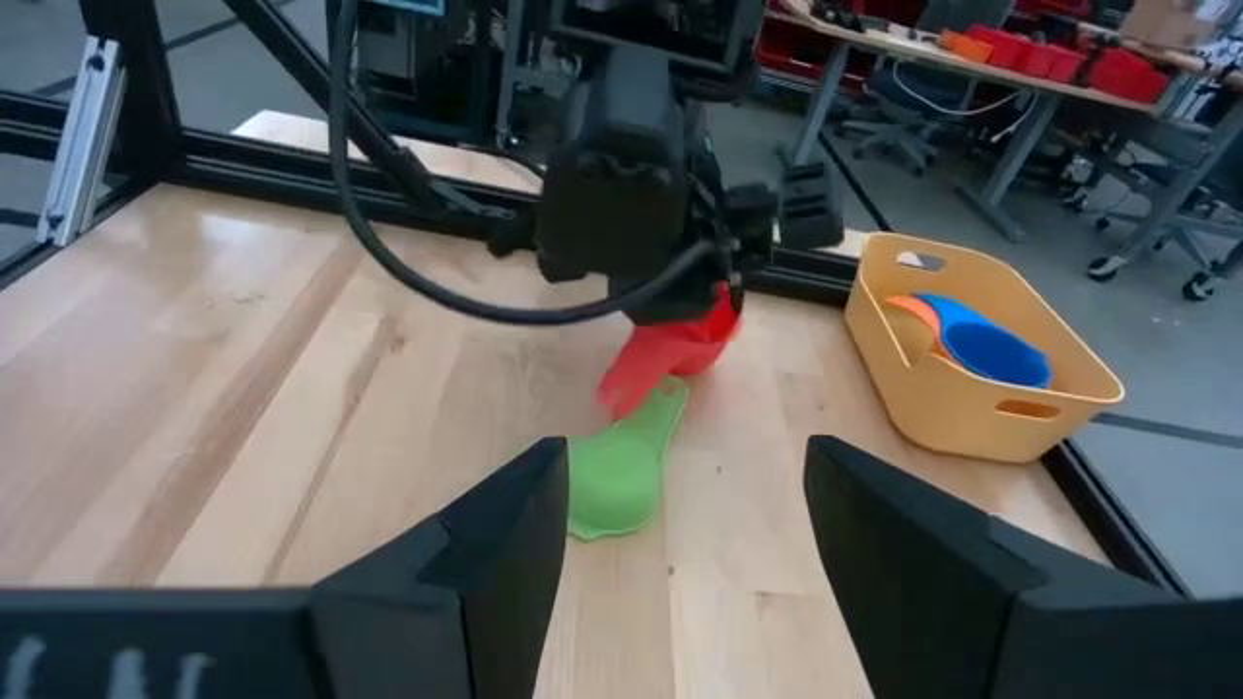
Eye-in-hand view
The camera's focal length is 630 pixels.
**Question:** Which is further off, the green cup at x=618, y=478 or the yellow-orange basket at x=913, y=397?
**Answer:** yellow-orange basket

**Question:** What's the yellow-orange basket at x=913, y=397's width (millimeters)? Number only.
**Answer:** 209

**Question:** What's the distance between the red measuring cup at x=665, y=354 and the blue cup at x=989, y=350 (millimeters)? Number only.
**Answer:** 265

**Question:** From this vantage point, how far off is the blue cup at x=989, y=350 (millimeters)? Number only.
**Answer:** 470

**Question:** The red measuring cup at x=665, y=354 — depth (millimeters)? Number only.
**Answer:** 384

